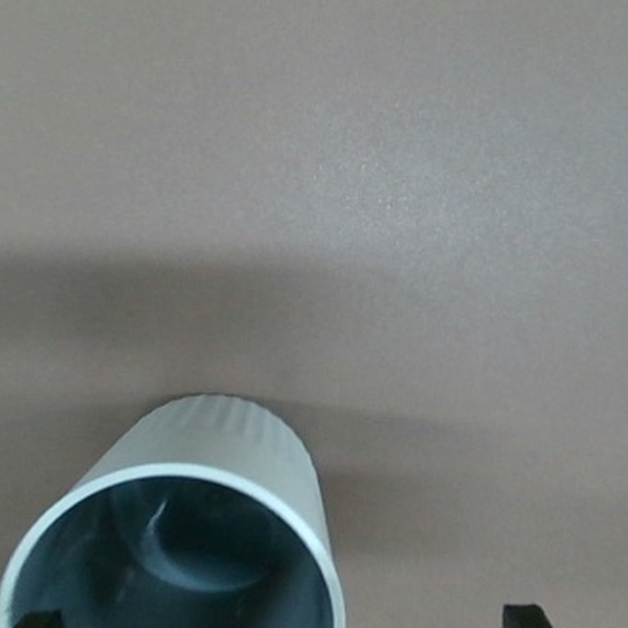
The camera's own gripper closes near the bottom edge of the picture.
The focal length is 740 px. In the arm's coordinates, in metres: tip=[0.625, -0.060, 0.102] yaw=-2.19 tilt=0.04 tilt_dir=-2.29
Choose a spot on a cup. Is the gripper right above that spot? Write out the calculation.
Cup: pixel (186, 607)
Where the gripper would land: (290, 485)
Offset right in the image ≈ -0.036 m
Offset up in the image ≈ -0.036 m
Image right, in the arm's axes = (cos(yaw), sin(yaw)) = (cos(-2.19), sin(-2.19)) = (-0.580, -0.814)
Image up, in the arm's axes = (-sin(yaw), cos(yaw)) = (0.814, -0.580)
Move = offset right × image right + offset up × image up = -0.036 × (-0.580, -0.814) + (-0.036) × (0.814, -0.580) = (-0.008, 0.050) m
New position = tip + move = (0.625, -0.060) + (-0.008, 0.050) = (0.617, -0.010) m
Length of the move = √((-0.008)² + 0.050²) = 0.051 m
Lined up (within 0.02 m)? 0.051 ≥ 0.02, so no
